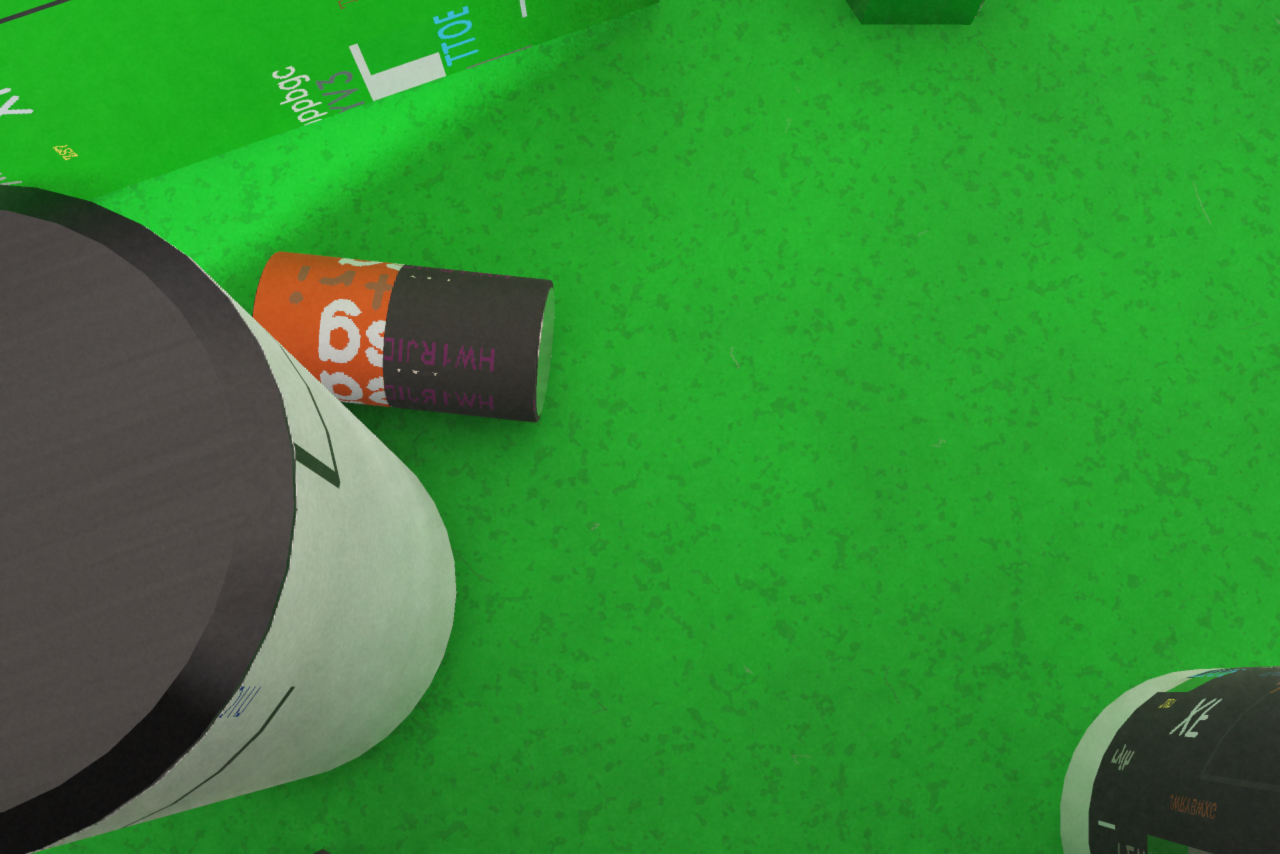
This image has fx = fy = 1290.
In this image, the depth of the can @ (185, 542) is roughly 118 mm.
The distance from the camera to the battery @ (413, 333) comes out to 222 mm.
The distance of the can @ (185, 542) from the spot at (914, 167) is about 179 mm.
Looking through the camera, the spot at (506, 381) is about 223 mm away.
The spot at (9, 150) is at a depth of 227 mm.
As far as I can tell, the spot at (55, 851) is 230 mm from the camera.
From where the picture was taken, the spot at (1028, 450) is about 245 mm away.
